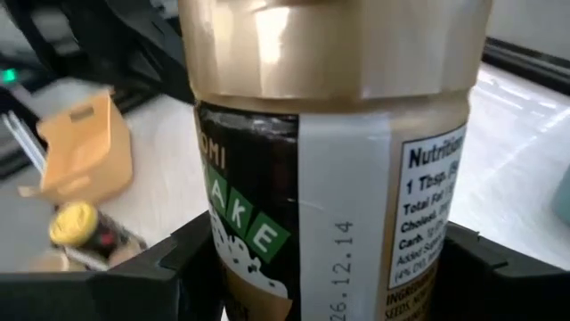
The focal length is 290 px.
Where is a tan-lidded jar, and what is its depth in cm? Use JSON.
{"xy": [333, 80], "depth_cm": 4.8}
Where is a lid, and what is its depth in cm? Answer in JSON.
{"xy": [74, 223], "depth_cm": 31.4}
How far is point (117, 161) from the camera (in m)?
0.46
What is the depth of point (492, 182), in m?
0.35
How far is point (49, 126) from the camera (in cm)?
54.5
